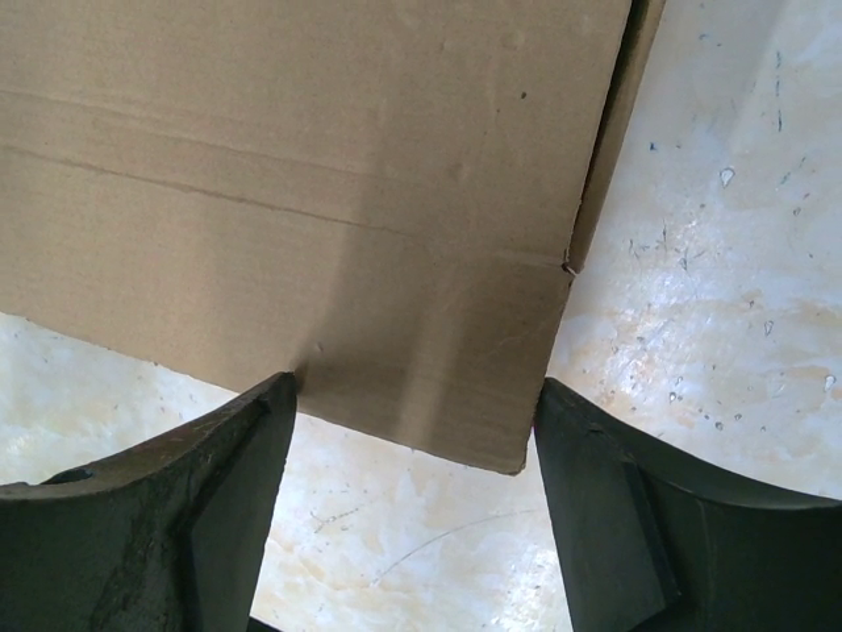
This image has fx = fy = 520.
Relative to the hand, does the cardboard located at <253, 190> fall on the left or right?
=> left
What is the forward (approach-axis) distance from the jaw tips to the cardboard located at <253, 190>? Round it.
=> roughly 4 cm
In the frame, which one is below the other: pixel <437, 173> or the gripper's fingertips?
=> the gripper's fingertips
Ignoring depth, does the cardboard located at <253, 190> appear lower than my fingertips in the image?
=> no
